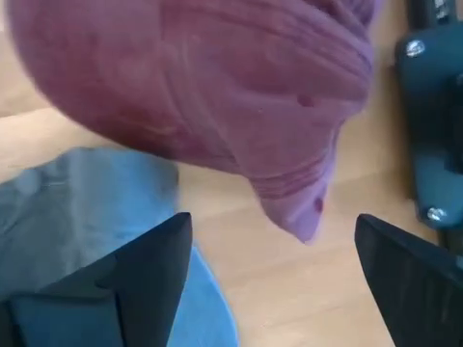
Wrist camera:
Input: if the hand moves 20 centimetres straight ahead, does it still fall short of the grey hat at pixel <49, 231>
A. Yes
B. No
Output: B
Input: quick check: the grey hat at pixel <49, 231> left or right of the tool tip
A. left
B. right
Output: A
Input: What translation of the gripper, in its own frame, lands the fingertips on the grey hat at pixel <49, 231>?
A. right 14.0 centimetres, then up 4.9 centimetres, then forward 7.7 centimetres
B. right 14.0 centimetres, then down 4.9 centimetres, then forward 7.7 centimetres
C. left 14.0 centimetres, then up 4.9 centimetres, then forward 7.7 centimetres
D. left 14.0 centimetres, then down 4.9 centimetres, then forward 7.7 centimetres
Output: D
